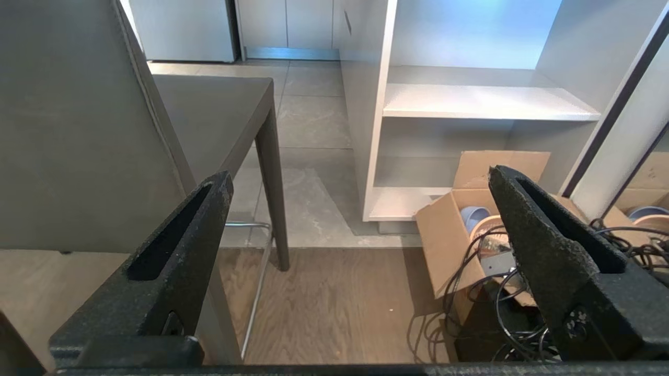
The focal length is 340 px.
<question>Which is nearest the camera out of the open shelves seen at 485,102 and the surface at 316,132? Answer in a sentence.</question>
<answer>When the open shelves seen at 485,102 and the surface at 316,132 are compared by distance to the camera, the closer is the open shelves seen at 485,102.</answer>
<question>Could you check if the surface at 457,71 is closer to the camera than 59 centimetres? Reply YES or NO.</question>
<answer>NO</answer>
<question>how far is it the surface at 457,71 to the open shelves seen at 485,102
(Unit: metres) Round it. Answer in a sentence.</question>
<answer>A straight line from the surface at 457,71 to the open shelves seen at 485,102 would be 0.22 metres long.</answer>
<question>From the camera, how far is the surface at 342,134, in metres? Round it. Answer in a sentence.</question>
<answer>The surface at 342,134 has a depth from the camera of 1.59 metres.</answer>
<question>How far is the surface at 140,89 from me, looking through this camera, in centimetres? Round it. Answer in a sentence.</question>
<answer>Seen from the camera, the surface at 140,89 lies at a depth of 24 centimetres.</answer>
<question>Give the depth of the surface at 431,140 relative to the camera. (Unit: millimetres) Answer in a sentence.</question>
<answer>From the lens, the surface at 431,140 is about 1213 millimetres away.</answer>
